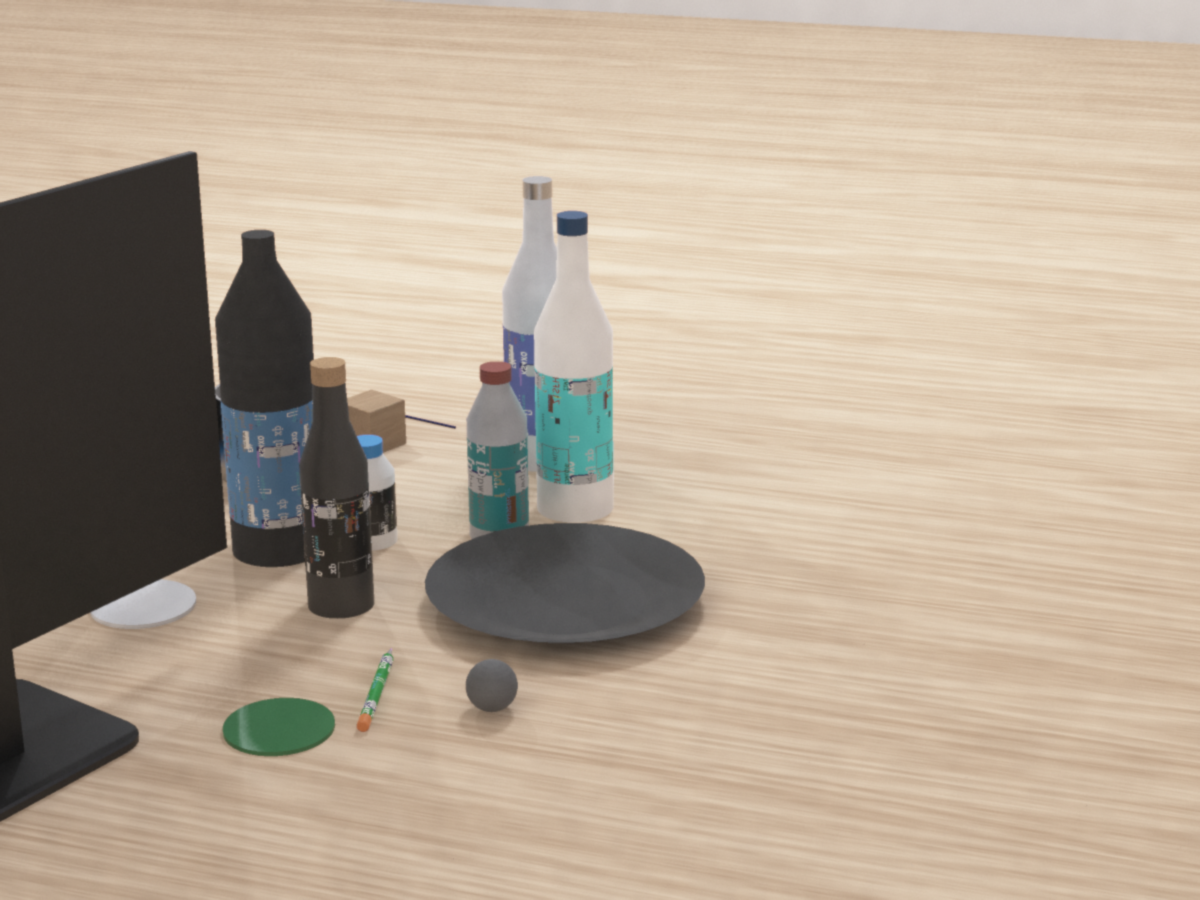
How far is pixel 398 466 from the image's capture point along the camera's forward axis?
2238 mm

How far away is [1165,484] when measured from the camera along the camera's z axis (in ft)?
7.155

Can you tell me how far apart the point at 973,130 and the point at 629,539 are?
183.4 cm

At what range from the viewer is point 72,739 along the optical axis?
168.5 cm

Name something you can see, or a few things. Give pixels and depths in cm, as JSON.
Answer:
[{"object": "bottle", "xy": [335, 502], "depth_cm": 186.3}]

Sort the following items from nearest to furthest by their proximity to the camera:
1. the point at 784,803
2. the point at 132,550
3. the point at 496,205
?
the point at 784,803
the point at 132,550
the point at 496,205

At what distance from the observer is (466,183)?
331.9 centimetres

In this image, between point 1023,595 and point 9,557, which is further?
point 1023,595

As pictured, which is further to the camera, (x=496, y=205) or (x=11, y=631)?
(x=496, y=205)

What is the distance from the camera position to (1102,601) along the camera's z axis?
1.928 metres

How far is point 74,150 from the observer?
353.2 centimetres

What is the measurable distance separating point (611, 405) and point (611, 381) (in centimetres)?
2.5

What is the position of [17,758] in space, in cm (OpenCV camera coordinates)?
(-45.1, 23.9, 165.8)

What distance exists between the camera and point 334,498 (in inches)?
73.28

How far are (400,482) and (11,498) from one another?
61.3 centimetres

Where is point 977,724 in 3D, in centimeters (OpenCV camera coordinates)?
(30.3, 22.1, 171.9)

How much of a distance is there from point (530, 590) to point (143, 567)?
1.190 feet

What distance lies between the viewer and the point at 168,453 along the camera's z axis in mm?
1763
